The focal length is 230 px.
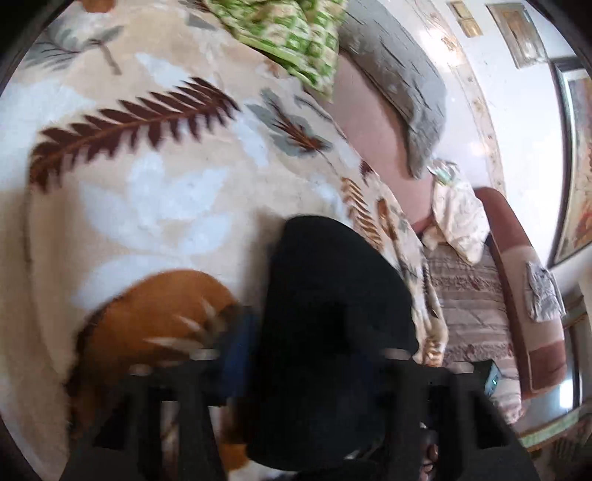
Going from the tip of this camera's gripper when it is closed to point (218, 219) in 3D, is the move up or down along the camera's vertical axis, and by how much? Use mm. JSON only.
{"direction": "up", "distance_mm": 58}

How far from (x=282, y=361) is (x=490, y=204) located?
1214 millimetres

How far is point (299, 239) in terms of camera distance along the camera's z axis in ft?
0.594

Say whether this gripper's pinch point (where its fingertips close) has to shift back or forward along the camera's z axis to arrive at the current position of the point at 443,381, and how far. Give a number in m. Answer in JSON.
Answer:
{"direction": "back", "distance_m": 0.071}

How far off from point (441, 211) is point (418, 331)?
0.522m

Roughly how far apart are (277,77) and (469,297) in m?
0.843

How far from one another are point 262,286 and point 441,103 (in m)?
0.715

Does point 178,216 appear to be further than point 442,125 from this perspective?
No

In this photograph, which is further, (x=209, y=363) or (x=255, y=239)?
(x=255, y=239)

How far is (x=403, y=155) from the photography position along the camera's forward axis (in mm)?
609

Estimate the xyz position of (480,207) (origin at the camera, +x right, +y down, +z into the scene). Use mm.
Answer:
(744, -188, 708)

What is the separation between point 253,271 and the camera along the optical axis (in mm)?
159

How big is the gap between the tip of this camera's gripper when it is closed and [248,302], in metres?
0.038

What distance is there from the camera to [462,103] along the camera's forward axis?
2.003 feet

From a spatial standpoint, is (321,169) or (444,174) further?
(444,174)

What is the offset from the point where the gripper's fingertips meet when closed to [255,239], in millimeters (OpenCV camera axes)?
(-33, -45, 40)

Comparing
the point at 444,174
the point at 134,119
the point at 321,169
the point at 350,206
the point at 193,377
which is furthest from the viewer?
the point at 444,174

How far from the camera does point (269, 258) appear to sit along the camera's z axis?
175 mm

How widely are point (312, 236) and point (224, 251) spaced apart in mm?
72

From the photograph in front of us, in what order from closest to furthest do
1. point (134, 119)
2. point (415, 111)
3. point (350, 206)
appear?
point (134, 119) → point (350, 206) → point (415, 111)

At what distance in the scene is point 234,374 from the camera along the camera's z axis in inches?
3.00

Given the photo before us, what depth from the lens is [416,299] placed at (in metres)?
0.503

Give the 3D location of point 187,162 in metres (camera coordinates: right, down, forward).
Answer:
(-0.080, -0.065, 0.139)

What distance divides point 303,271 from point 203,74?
22.3 cm

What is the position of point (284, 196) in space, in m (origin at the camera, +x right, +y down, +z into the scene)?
(-0.015, -0.055, 0.216)

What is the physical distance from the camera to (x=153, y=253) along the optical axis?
107 mm

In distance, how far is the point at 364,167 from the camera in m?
0.535
